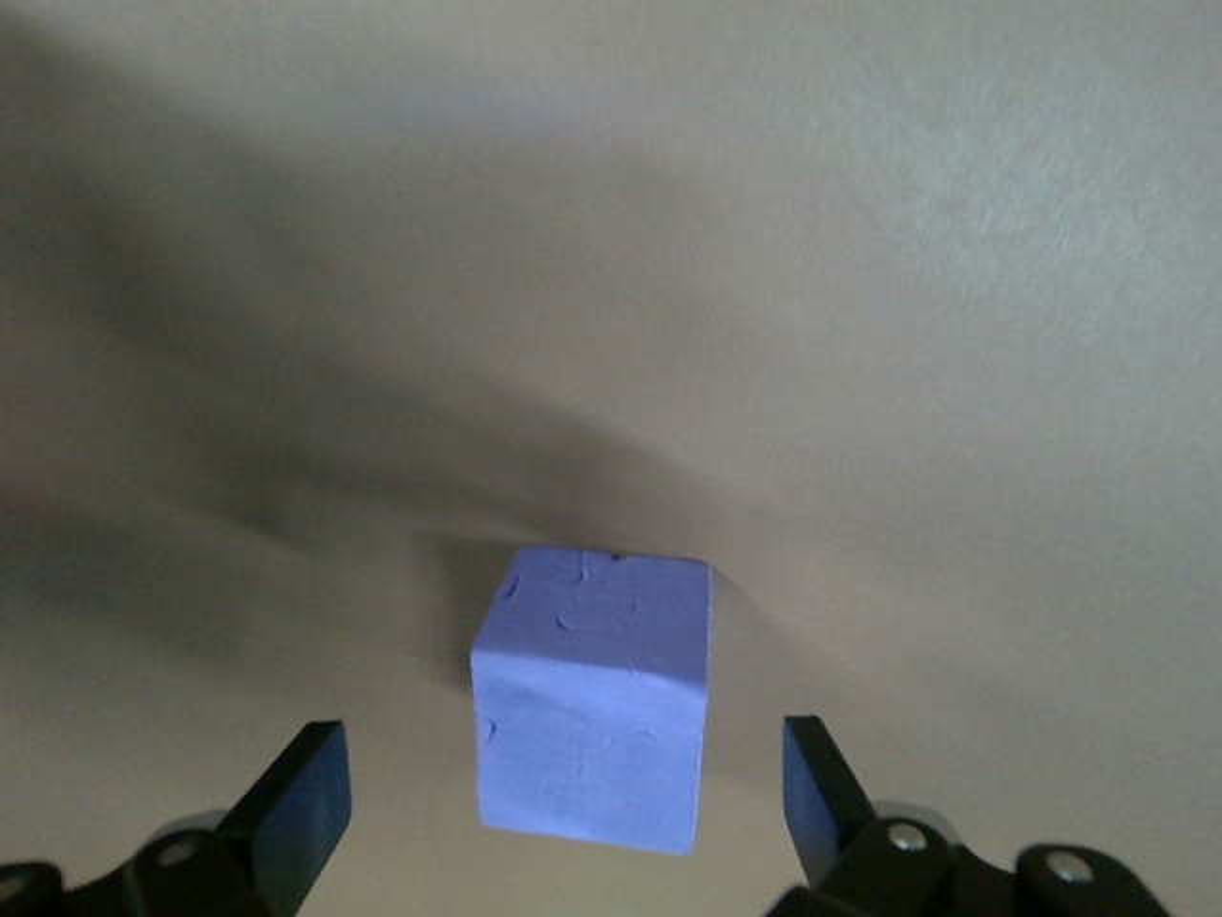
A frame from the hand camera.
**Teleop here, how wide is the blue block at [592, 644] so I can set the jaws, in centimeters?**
about 5.8 cm

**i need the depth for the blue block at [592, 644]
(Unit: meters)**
about 0.189 m

